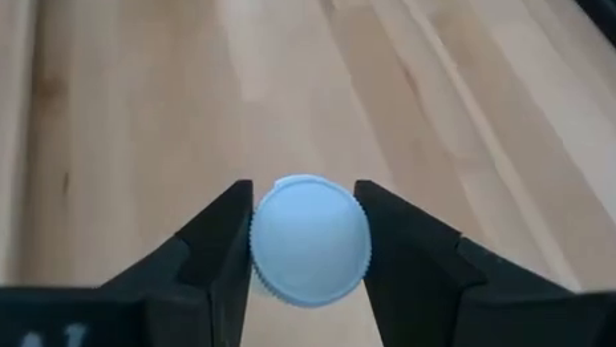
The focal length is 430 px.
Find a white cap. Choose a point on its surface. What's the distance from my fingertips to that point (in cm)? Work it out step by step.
Where the fingertips would meet: at (306, 207), depth: about 10.9 cm
White cap: at (311, 237), depth: about 8.8 cm
Ahead = object depth - fingertip depth = 8.8 - 10.9 = -2.1 cm
Right of the fingertips: about -0.1 cm
Down from the fingertips: about 0.3 cm
Straight-line distance = sqrt(ahead^2 + right^2 + down^2) = sqrt((-2.1)^2 + (-0.1)^2 + 0.3^2) = 2.1 cm
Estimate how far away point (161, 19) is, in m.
0.409
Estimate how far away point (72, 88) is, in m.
0.369
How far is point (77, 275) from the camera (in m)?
0.291
